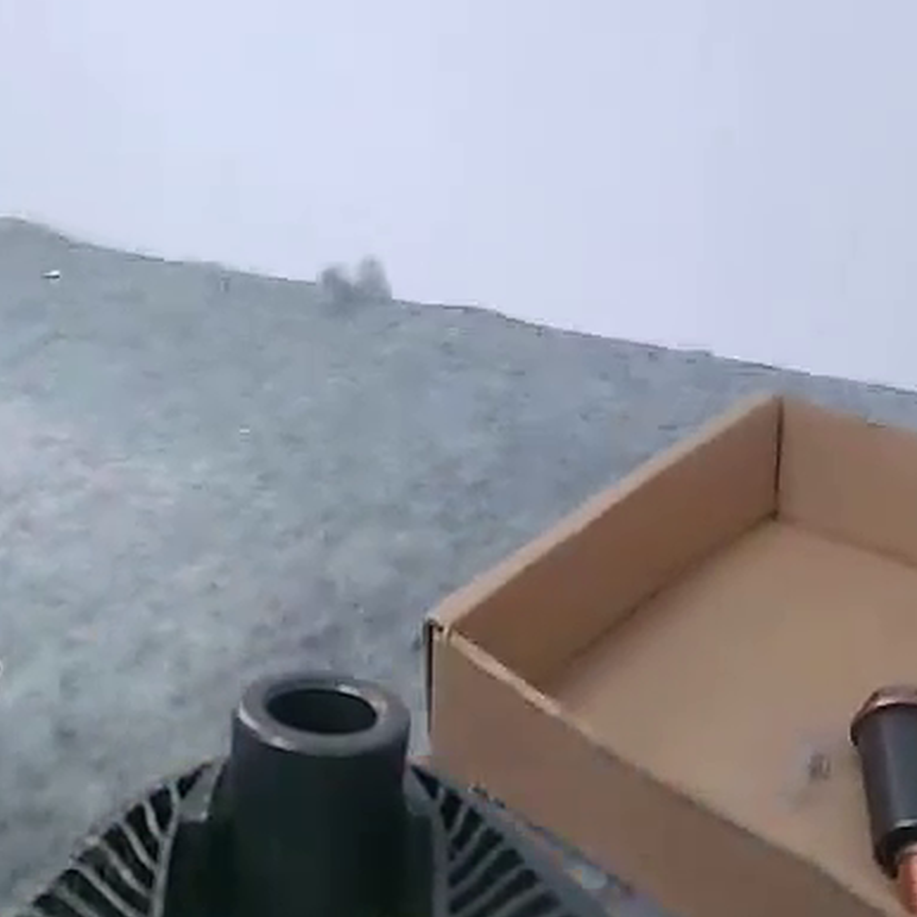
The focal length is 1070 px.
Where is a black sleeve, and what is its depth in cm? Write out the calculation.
Location: (307, 887)
Endpoints: (226, 852), (404, 856)
Size in pixels = √((404 − 226)² + (856 − 852)²) = 178 px
True size ≈ 1.9 cm
Depth = focal length × true size / size in pixels = 1070 × 1.9 / 178 = 11.4 cm
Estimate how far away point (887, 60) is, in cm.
37.3
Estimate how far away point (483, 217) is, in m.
0.489
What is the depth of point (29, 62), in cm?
59.3
